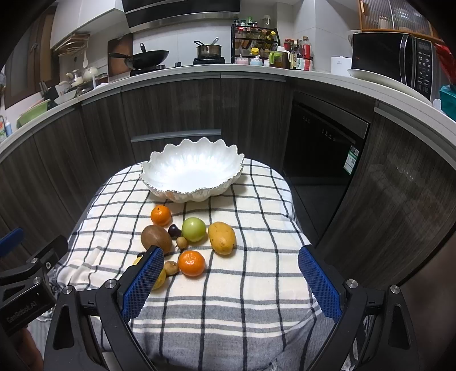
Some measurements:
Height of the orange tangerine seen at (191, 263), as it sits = 3.4 cm.
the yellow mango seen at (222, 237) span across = 4.6 cm.
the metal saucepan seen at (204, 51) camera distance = 83.7 cm.
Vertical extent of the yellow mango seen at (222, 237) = 3.3 cm.
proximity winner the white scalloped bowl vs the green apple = The green apple.
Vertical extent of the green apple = 4.2 cm.
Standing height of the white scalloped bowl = 6.9 cm.
